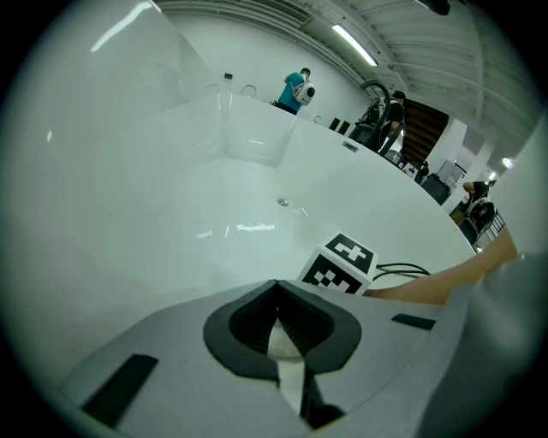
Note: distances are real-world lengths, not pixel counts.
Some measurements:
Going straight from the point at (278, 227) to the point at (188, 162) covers 57 centimeters.
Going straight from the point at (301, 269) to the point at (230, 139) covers 94 centimeters.
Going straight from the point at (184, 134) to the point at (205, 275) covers 69 centimeters.
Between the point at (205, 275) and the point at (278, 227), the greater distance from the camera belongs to the point at (278, 227).
